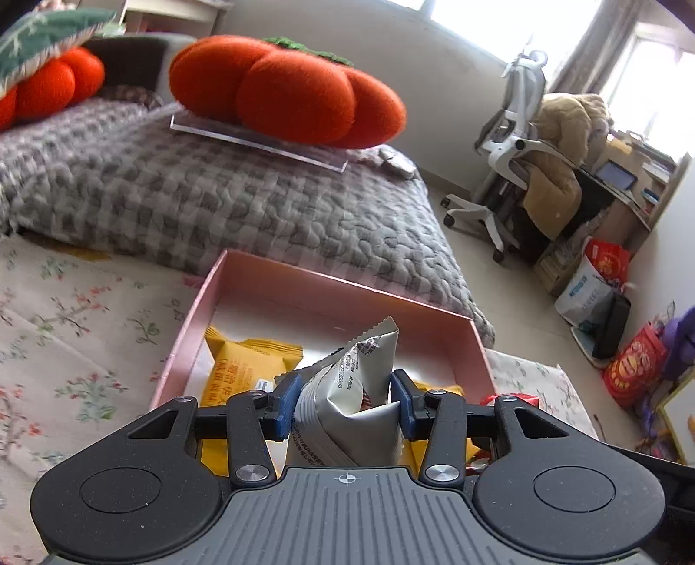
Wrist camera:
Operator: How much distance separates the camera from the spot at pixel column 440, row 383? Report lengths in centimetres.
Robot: It's roughly 30.2 centimetres from the lens.
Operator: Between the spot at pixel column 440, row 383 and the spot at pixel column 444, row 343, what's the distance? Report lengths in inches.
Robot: Around 1.8 inches, point to point.
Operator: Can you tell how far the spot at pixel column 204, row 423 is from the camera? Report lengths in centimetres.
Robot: The depth is 8.3 centimetres.
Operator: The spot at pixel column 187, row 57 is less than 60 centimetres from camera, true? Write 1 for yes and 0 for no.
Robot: 1
